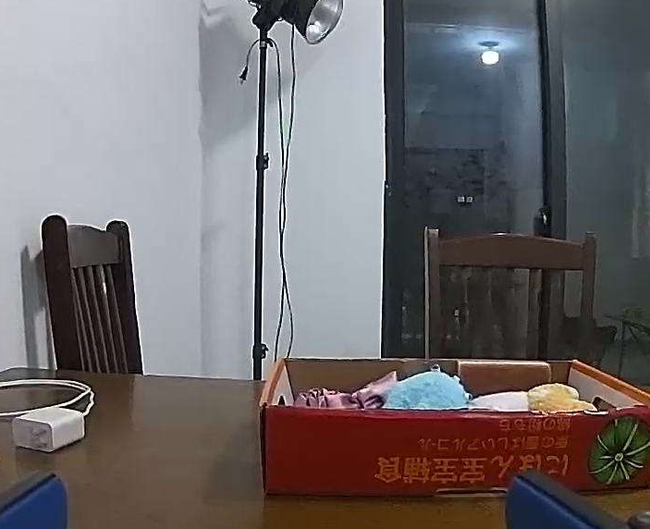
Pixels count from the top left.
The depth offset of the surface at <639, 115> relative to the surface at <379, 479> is 1.8 m.
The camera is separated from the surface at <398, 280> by 2.4 m.
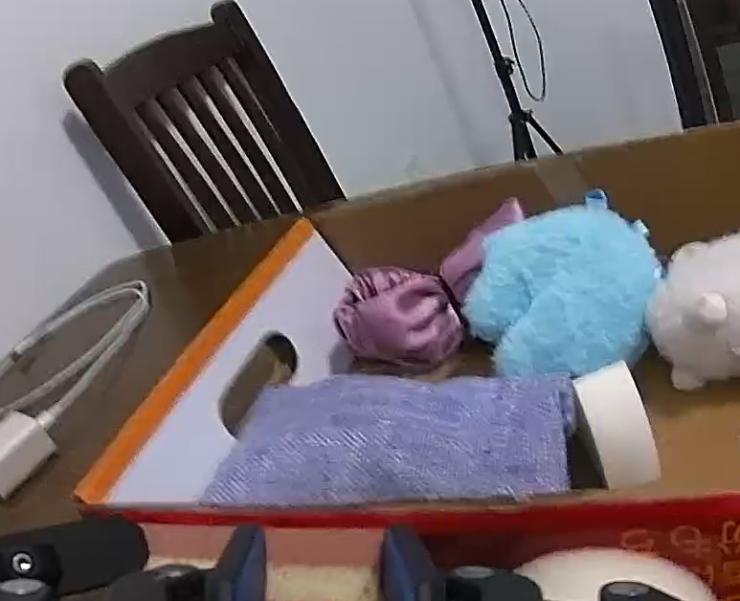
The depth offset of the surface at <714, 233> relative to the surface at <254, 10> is -0.8 m.
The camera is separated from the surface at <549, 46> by 1.7 m.
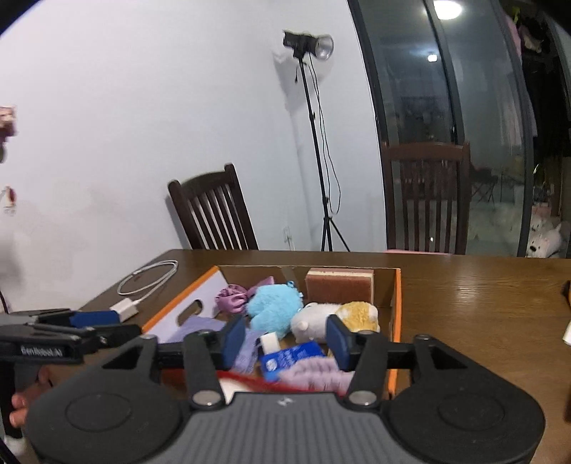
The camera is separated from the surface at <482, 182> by 1.5 m.
